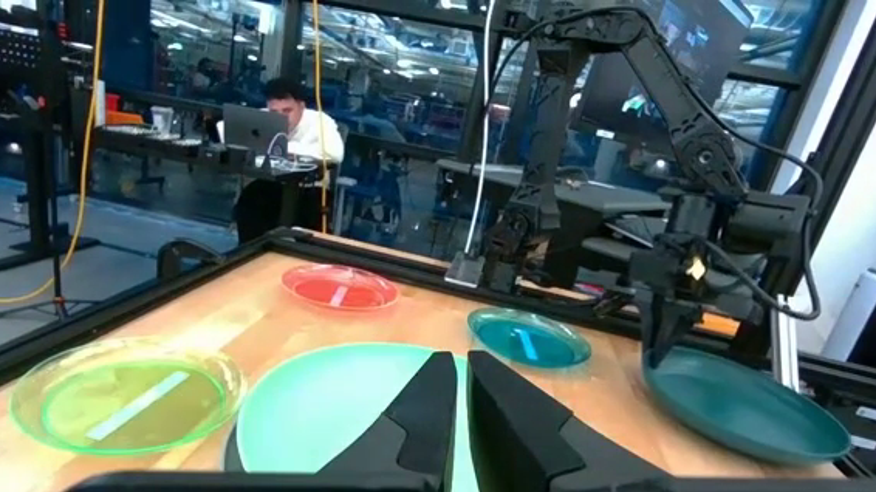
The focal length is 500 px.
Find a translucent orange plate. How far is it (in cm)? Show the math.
Position in the image: (338, 287)
Edge pixels: (282, 279), (398, 296)
Span in the image = sqrt((398 - 282)^2 + (296 - 279)^2) = 117 px
True span: about 15.5 cm
Depth = focal length * true span / span in the image = 500 * 15.5 / 117 = 66.2 cm
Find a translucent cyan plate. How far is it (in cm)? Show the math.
Position in the image: (534, 341)
Edge pixels: (467, 321), (589, 357)
Span in the image = sqrt((589 - 467)^2 + (357 - 321)^2) = 127 px
True span: about 15.2 cm
Depth = focal length * true span / span in the image = 500 * 15.2 / 127 = 59.8 cm
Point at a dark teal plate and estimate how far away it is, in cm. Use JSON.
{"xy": [731, 403], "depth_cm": 55.6}
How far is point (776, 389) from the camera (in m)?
0.57
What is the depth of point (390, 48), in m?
3.23
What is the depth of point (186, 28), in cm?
326.5
